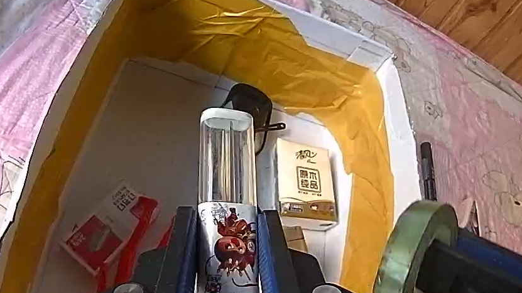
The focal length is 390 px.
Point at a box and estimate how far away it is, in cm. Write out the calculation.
Position in the image: (305, 188)
Opposite edges: (303, 144), (308, 228)
Size in the image = √((308 − 303)² + (228 − 144)²) = 84 px
Physical size ≈ 7.4 cm
Depth = focal length × physical size / size in the image = 390 × 7.4 / 84 = 34.4 cm
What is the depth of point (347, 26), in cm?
52.3
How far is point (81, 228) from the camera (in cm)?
24.8
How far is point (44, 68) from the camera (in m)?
0.331
